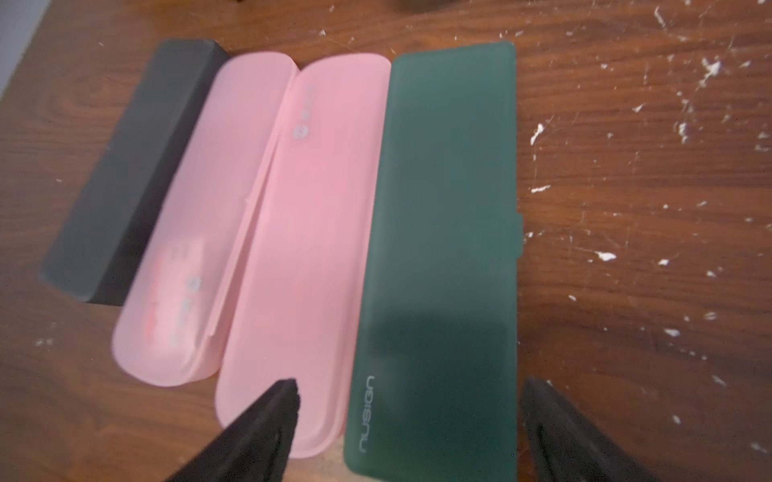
Q: lateral offset of the dark green case seen at x=447, y=188 from the end effector's fingertips. Measure in millimetres. Answer in JSON. Count left as positive. -> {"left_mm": -25}
L/R offset to the black case seen at x=126, y=180 from the tips (millimetres)? Answer in JSON. Positive means left. -> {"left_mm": 206}
How far must the jaws travel forward to reach the level of the black case seen at x=126, y=180 (millimetres)? Answer in JSON. -> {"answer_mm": 136}
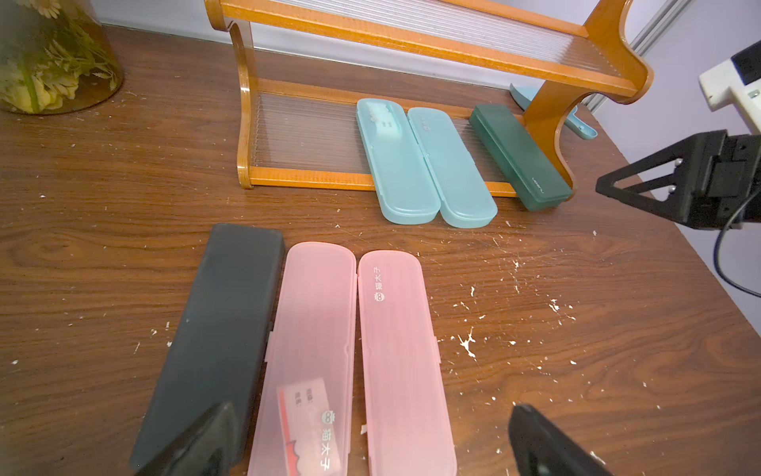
Q: lateral offset of the black case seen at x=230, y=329 from the end effector's fingertips. Measure in millimetres. Answer in JSON. Use signs: + is left. -> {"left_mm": 126}
How far must the jaws travel forward to reach the level of the black case (millimetres)? Answer in JSON. -> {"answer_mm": 112}
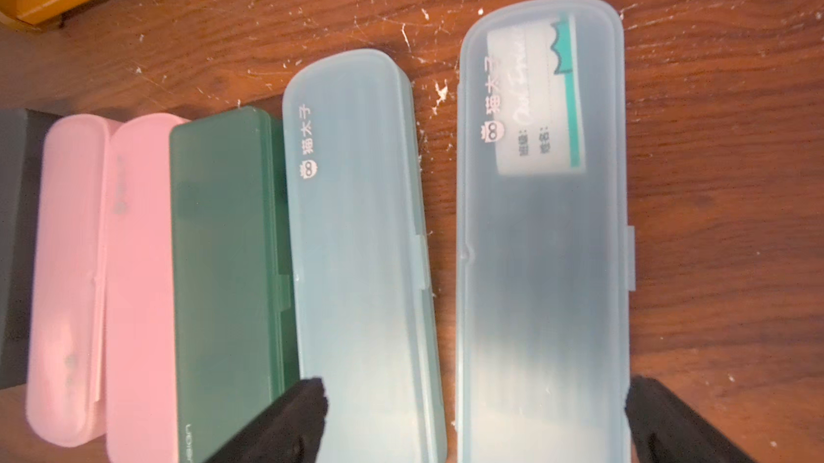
Q: lateral offset of the end teal case seen at x=542, y=247 from the end effector's fingertips. Measure in millimetres. Answer in JSON. Positive means left. -> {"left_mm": -35}
How far must the jaws travel forward to reach the level of the end teal case seen at x=542, y=247 (millimetres)? Answer in JSON. -> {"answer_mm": 63}
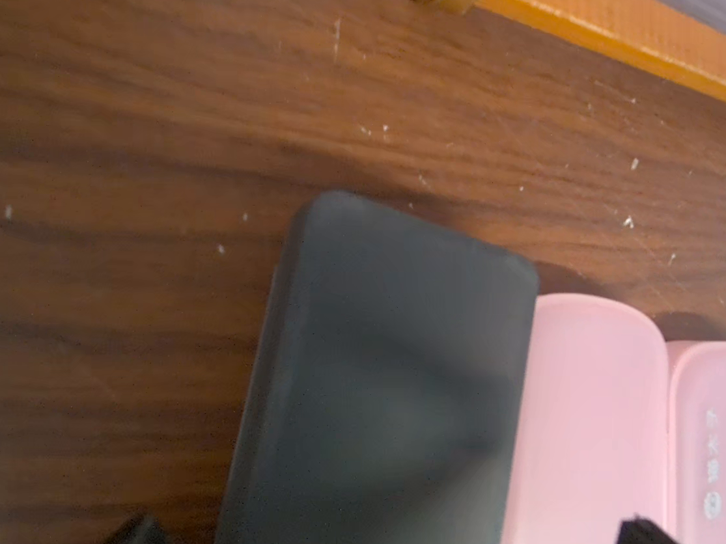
Q: lateral offset of the black case seen at x=373, y=396 from the end effector's fingertips. Measure in millimetres. Answer in JSON. Positive means left. -> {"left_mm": 7}
How far must the jaws travel forward to reach the level of the black case seen at x=373, y=396 (millimetres)? Answer in JSON. -> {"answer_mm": 18}
